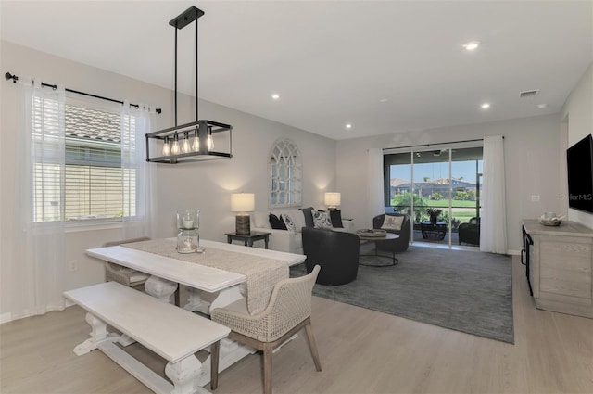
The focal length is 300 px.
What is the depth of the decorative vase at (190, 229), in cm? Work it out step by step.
Opposite edges: (186, 210), (189, 253)
True size ≈ 36.2 cm
Size in the image = √((189 - 186)² + (253 - 210)²) = 43 px
Distance = focal length · true size / size in the image = 300 · 36.2 / 43 = 252.6 cm
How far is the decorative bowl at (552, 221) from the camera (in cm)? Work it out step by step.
Opposite edges: (540, 221), (562, 221)
True size ≈ 26.2 cm
Size in the image = 562 - 540 = 22 px
Distance = focal length · true size / size in the image = 300 · 26.2 / 22 = 357.3 cm
